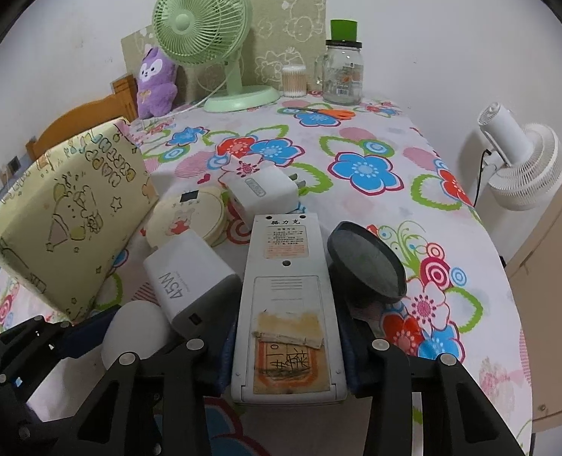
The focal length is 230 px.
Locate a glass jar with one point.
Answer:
(342,72)

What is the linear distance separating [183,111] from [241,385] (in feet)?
1.899

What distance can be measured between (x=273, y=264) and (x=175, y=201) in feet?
0.440

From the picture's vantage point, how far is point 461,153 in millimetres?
545

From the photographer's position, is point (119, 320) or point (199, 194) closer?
point (119, 320)

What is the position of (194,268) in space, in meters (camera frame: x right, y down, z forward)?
(-0.049, 0.022, 0.124)

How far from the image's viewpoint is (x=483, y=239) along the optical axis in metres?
0.157

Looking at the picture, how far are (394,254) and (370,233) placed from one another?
0.90 inches

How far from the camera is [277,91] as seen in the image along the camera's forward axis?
0.473 metres

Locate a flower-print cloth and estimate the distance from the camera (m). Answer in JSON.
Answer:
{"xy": [365, 141], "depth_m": 0.287}

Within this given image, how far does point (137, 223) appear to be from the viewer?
0.632 ft

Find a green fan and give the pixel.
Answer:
(202, 23)

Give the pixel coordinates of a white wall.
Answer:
(421, 27)

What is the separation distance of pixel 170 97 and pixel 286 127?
382 millimetres

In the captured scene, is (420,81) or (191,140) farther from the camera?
(420,81)

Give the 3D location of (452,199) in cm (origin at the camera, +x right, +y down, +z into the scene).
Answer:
(18.0, -3.3, 19.7)

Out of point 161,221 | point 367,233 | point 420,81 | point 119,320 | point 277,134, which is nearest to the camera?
point 119,320

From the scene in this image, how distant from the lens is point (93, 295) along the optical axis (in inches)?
5.37

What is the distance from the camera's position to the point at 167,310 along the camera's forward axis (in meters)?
0.107

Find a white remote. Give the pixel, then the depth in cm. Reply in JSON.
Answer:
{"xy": [285, 304], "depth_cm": 10.1}

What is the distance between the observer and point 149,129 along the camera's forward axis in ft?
1.401

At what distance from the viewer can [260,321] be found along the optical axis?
94mm
